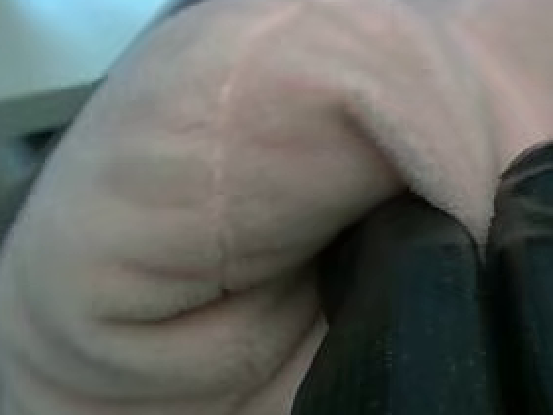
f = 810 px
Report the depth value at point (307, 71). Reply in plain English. Seen from the camera, point (307, 71) lies at a depth of 0.080 m.
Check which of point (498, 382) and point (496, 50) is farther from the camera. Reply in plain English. Depth comparison of point (498, 382) and point (496, 50): the farther is point (496, 50).
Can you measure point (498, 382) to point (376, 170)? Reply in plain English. Measured point to point, point (498, 382) and point (376, 170) are 0.027 m apart.
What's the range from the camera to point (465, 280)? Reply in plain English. Relative to the camera, point (465, 280) sits at a depth of 0.069 m.
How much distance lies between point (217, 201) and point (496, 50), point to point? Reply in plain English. The distance from point (217, 201) to point (496, 50) is 0.051 m.
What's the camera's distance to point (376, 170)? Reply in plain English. The camera sees point (376, 170) at a depth of 0.080 m.
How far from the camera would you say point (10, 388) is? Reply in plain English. The distance between the lens and point (10, 388) is 0.110 m.
